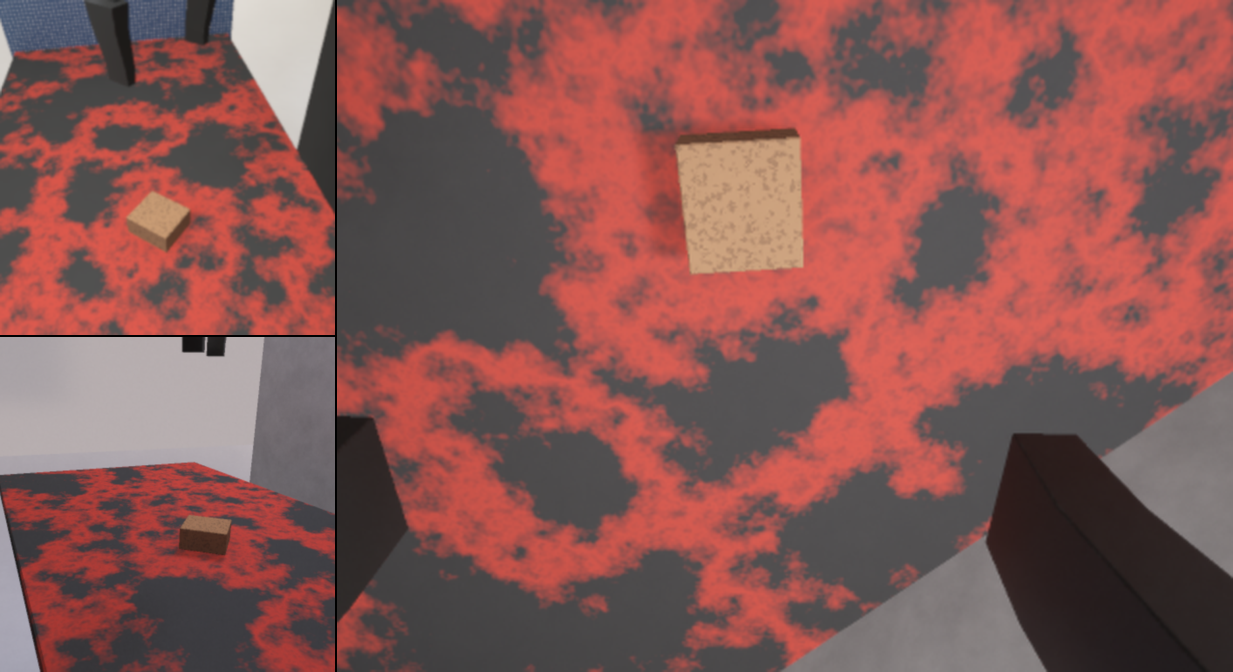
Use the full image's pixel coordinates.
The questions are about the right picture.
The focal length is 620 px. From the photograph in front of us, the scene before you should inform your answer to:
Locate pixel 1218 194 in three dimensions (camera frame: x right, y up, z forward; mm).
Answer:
(230, 75, 338)

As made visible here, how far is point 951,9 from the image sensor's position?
29.0cm

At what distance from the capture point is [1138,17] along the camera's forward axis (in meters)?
0.30

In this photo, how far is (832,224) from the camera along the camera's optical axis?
331 millimetres

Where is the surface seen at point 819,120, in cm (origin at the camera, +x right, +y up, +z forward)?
(1.7, 10.6, 30.7)

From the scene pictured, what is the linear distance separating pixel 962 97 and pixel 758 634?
39.6 centimetres

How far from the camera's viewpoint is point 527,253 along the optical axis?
32.7 centimetres

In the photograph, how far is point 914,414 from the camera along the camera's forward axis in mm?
389

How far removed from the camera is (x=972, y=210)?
1.092 feet

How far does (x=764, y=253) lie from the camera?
0.30 m

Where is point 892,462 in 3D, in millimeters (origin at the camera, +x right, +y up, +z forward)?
(70, -82, 405)

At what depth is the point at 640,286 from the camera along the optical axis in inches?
13.35

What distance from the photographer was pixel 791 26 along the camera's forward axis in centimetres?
28.8
